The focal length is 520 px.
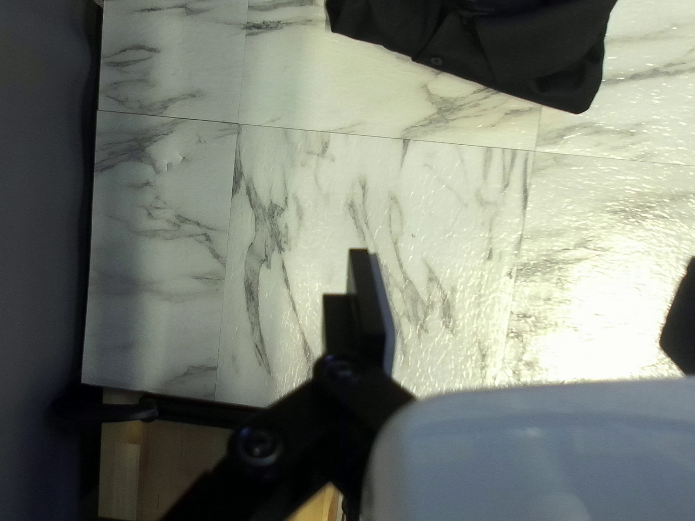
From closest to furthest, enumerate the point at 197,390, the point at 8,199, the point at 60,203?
the point at 8,199 < the point at 60,203 < the point at 197,390

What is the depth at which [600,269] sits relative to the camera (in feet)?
1.840

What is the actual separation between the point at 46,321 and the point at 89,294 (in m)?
0.057

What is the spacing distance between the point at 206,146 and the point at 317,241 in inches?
6.20

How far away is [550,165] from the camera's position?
0.552 meters

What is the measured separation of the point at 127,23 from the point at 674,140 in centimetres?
57.1

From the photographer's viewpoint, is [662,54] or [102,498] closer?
[662,54]

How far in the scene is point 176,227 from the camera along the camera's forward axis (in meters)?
0.562

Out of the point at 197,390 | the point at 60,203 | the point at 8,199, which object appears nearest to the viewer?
the point at 8,199

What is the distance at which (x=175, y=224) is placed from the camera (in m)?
0.561

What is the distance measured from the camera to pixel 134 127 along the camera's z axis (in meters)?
0.552

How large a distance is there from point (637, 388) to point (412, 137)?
1.619 ft

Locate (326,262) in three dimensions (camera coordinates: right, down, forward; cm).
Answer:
(-2.3, 0.2, 56.4)

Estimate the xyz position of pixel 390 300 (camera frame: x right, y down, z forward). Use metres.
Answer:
(0.046, 0.043, 0.566)

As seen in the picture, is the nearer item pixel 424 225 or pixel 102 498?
pixel 424 225

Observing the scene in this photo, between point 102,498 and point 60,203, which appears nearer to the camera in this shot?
point 60,203

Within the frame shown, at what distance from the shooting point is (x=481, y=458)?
0.224 feet

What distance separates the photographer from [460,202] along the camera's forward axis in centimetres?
55.6

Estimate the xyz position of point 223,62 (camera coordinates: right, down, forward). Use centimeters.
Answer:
(-13.1, -20.9, 54.6)

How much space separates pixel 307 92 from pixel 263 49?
6.4 cm

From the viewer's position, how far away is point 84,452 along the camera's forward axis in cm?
59.8

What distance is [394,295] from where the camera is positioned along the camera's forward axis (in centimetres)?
56.6

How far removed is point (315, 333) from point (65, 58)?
0.383 meters
